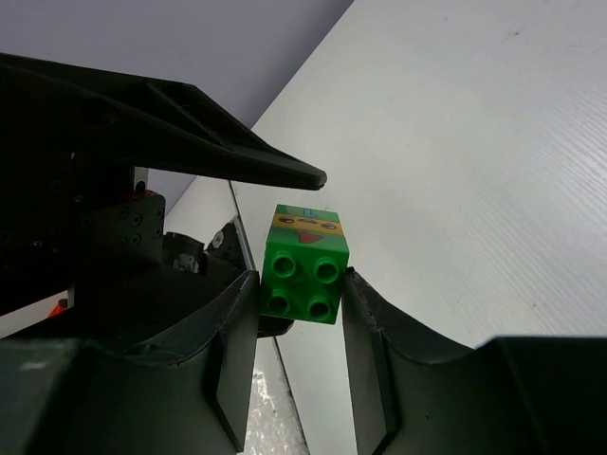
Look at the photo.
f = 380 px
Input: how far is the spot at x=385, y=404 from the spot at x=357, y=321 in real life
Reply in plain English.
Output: Straight-line distance, the spot at x=357, y=321 to the spot at x=385, y=404: 1.3 inches.
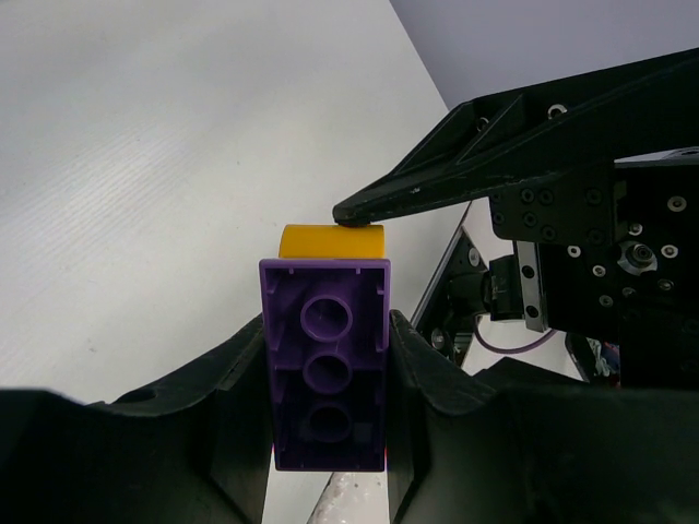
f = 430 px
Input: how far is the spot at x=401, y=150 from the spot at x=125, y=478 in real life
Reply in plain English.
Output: Straight-line distance, the spot at x=125, y=478 to the spot at x=401, y=150: 23.1 inches.
